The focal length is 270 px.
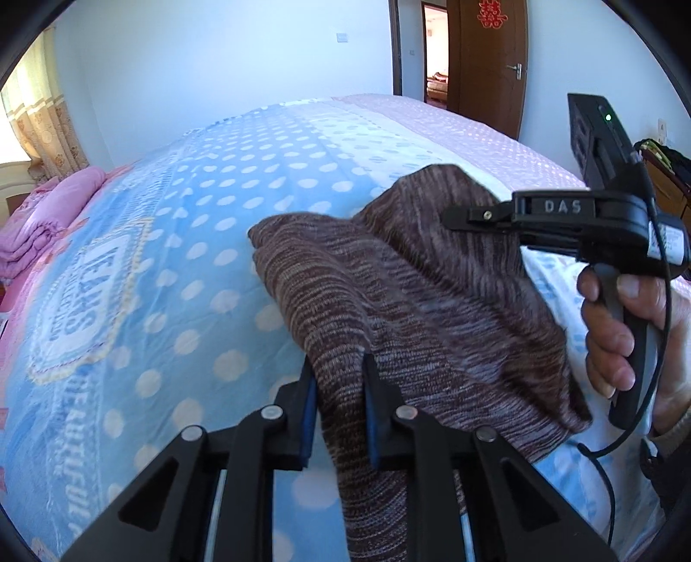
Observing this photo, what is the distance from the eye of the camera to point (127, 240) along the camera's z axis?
0.334m

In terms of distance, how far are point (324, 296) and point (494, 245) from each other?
0.132 meters

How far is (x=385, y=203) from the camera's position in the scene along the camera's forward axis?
0.666ft

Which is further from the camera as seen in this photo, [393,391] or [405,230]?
[405,230]

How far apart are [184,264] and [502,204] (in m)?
0.326

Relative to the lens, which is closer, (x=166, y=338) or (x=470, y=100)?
(x=166, y=338)

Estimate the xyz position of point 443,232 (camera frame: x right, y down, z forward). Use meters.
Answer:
(0.079, -0.046, 0.183)

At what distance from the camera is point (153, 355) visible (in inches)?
7.98

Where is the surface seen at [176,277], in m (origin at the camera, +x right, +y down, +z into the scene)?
(-0.190, -0.020, 0.271)

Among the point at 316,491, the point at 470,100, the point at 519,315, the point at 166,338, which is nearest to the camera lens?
the point at 316,491

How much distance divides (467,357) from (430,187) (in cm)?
13.4

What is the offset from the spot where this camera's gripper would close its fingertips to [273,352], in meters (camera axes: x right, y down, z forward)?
(-0.050, 0.011, 0.070)

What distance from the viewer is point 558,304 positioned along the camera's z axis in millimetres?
194

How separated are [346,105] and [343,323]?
99.0 cm

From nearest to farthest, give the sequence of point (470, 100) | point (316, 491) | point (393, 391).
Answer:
point (393, 391)
point (316, 491)
point (470, 100)

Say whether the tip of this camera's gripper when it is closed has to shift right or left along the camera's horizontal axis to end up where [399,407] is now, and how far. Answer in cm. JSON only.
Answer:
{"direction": "right", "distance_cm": 2.0}

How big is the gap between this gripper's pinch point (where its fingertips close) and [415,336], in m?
0.053

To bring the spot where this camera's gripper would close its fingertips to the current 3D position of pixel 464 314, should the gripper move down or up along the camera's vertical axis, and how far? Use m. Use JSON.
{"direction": "up", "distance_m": 0.021}

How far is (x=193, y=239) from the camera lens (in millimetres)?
316

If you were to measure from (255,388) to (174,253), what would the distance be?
0.764ft

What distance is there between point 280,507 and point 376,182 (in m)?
0.381

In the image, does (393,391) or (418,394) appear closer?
(393,391)

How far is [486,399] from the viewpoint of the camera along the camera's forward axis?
0.125 m

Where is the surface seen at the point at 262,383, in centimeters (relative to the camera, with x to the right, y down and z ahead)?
(-5.6, 6.6, 18.3)

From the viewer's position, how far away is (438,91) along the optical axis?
348.6 cm

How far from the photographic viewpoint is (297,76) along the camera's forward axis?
1468 millimetres

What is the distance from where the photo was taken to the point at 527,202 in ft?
0.330
